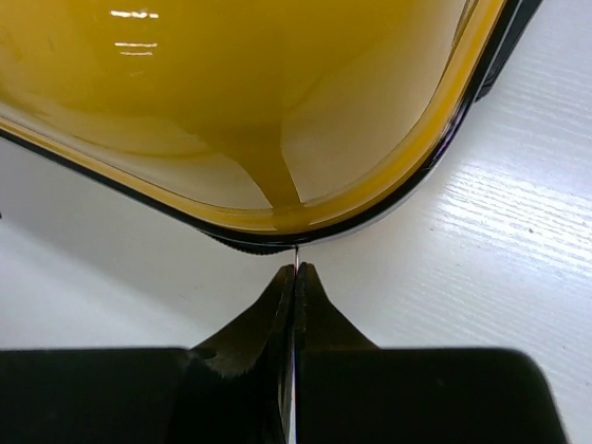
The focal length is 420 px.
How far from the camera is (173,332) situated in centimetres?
27.3

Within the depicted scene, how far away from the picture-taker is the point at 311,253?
262 millimetres

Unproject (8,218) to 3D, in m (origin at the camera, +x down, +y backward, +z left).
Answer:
(-0.003, -0.323, 0.217)

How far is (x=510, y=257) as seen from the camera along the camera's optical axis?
0.234m

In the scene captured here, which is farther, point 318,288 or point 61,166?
point 61,166

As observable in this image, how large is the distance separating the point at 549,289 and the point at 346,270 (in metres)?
0.114

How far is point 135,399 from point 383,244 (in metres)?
0.230

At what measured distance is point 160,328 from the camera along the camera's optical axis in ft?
0.904

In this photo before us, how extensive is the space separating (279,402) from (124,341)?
0.264m

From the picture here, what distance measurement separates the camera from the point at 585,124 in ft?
0.781

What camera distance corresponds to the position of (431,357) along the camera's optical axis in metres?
0.033

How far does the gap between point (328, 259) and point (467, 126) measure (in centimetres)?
12.0

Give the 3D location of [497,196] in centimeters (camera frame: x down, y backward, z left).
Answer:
(-1.5, -24.2, -12.0)

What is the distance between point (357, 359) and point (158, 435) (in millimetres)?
16

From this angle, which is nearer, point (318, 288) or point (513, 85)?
point (318, 288)

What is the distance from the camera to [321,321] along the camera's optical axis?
9.2 cm

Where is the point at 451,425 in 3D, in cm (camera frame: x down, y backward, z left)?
(1.5, -2.9, -1.1)

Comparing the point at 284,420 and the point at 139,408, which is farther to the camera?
the point at 284,420

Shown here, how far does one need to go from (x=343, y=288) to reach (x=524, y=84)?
6.66 inches

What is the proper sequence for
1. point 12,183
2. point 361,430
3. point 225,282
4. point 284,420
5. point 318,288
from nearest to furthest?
1. point 361,430
2. point 284,420
3. point 318,288
4. point 225,282
5. point 12,183

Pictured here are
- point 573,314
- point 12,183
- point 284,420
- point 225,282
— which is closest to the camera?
point 284,420

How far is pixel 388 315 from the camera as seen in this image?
0.244 meters

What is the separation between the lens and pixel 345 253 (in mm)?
257
